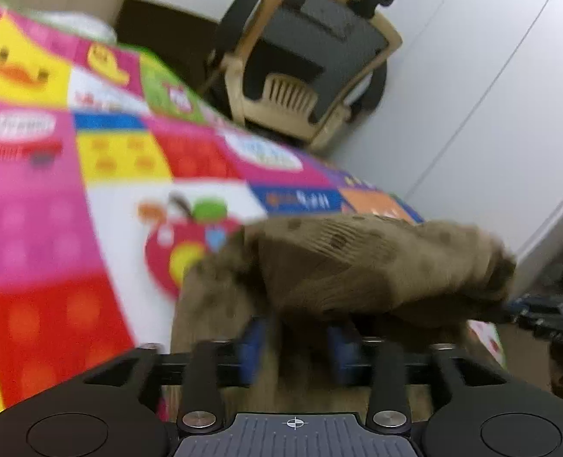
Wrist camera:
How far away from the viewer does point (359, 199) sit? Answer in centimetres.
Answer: ~53.5 centimetres
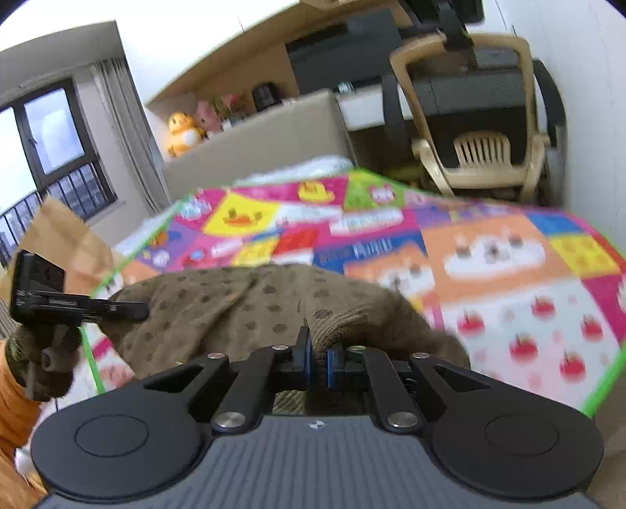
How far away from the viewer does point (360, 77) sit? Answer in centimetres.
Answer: ~138.9 centimetres
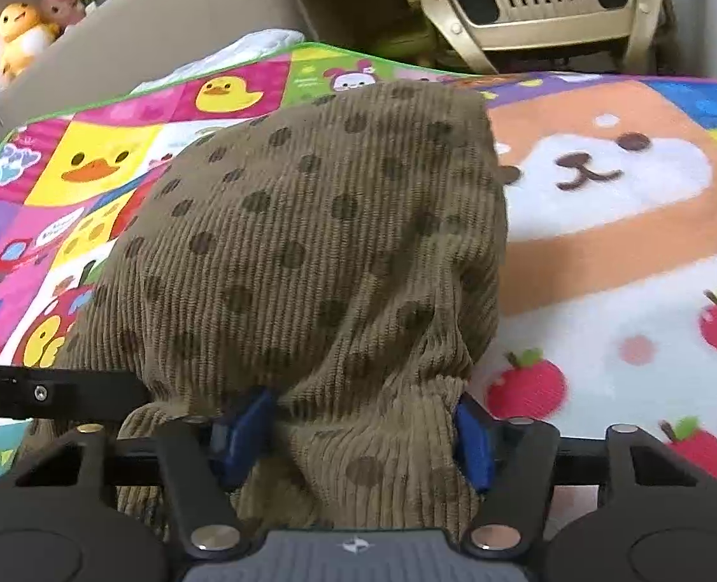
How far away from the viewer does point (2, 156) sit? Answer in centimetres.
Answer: ~59.8 centimetres
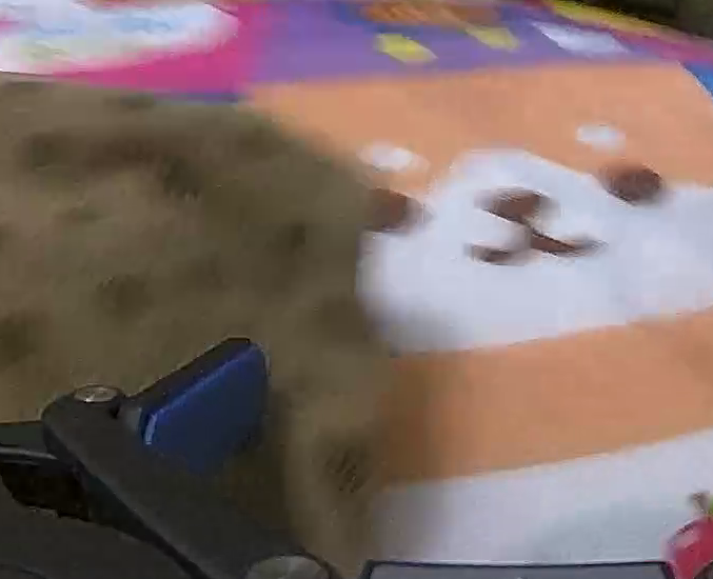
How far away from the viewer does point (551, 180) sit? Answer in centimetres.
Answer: ~24.8 centimetres
